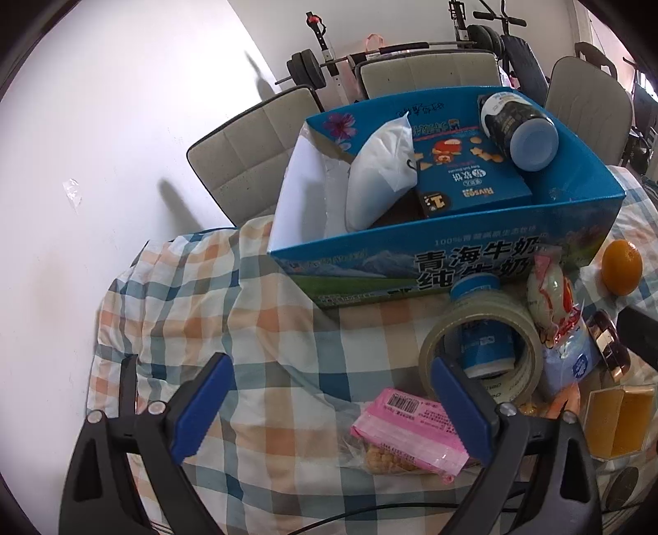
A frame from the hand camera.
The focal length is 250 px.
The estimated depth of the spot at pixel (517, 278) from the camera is 19.9 centimeters.
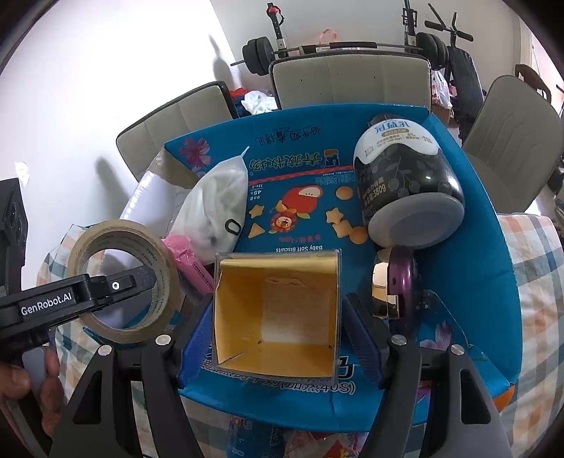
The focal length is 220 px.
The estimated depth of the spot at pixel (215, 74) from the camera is 121.8 centimeters.
